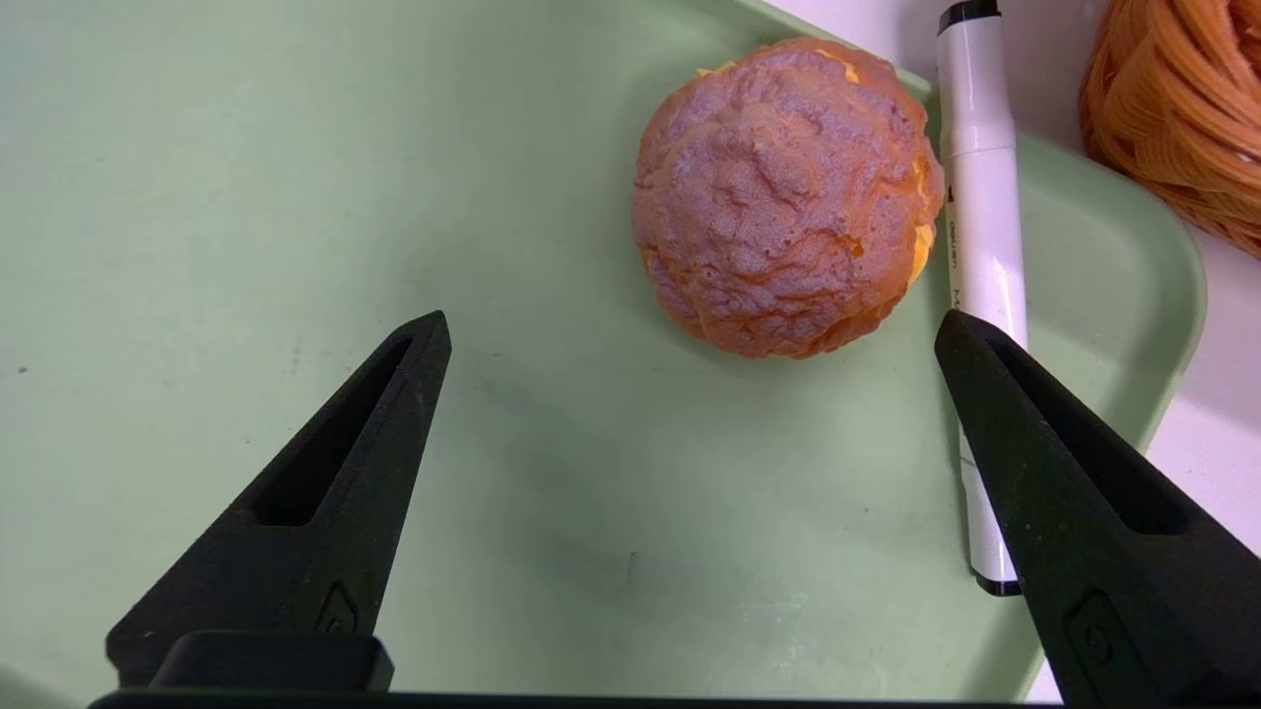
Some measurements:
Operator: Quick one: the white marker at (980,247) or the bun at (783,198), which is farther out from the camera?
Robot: white marker
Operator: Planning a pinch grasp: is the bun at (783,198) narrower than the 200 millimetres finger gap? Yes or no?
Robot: yes
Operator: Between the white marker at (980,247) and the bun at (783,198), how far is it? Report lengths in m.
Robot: 0.068
